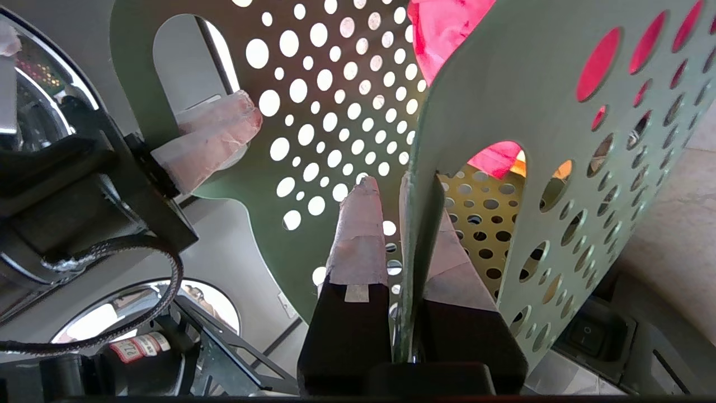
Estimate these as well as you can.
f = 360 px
distance camera the surface at (620,374)
A rough figure will do.

321 millimeters.

Compute the norm of the vector from the surface at (620,374) to the surface at (690,187). A rough figure will do.

243 millimeters.

Given the surface at (603,378) and the surface at (668,303), return the one farther from the camera.

The surface at (668,303).

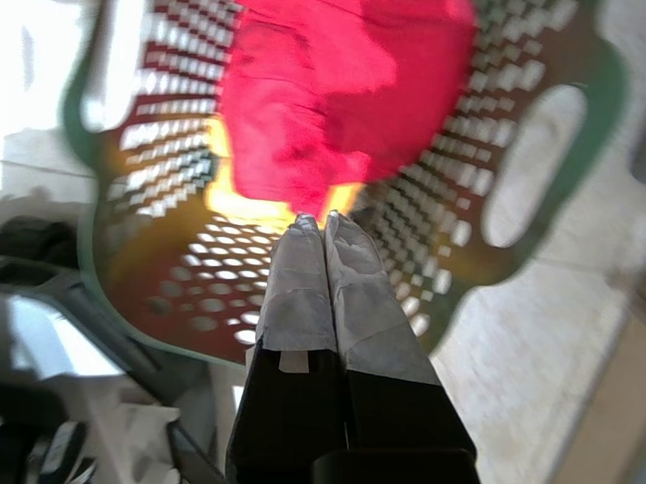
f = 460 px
distance camera the surface at (271,191)
A rough figure will do.

485 millimeters.

Compute the norm of the vector from the surface at (330,165) to the surface at (271,191). A rough figure will do.

70 millimeters.

Given the surface at (526,451) and the surface at (370,155), return the one farther from the camera.

The surface at (526,451).

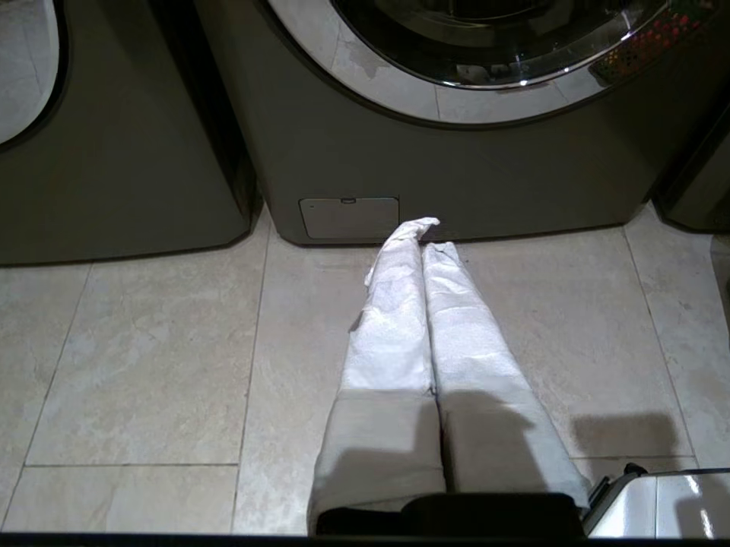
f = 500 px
distance camera the surface at (207,133)
A rough figure will do.

732 millimeters.

Compute the norm of the vector from the surface at (626,377) to the surface at (587,326). A rough figure will do.

102 millimeters.

